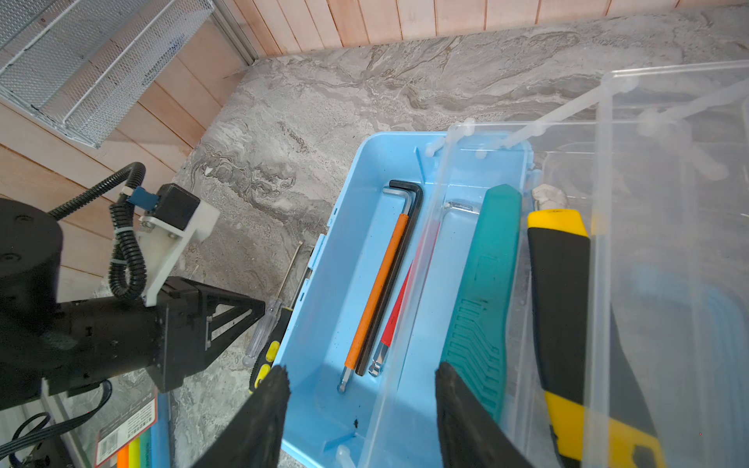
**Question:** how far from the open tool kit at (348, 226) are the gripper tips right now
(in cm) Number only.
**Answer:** 18.2

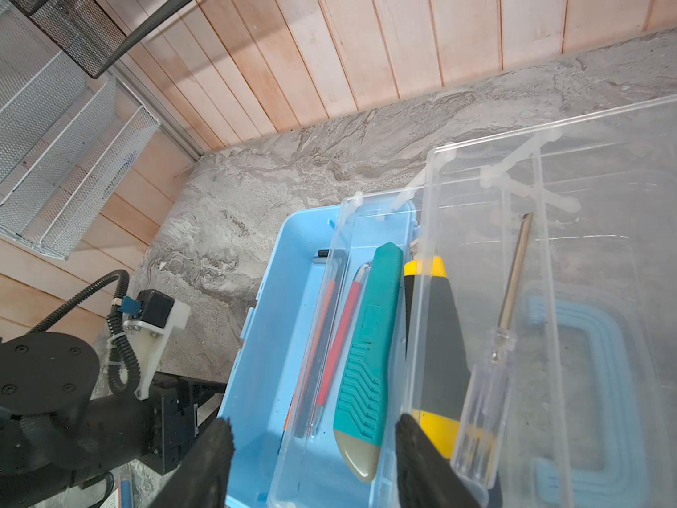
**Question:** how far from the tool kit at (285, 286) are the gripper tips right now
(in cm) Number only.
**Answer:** 25.8

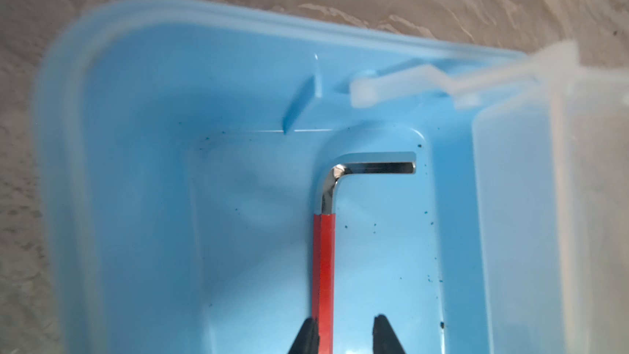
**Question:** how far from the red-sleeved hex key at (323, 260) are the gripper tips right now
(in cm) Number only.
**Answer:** 3.9

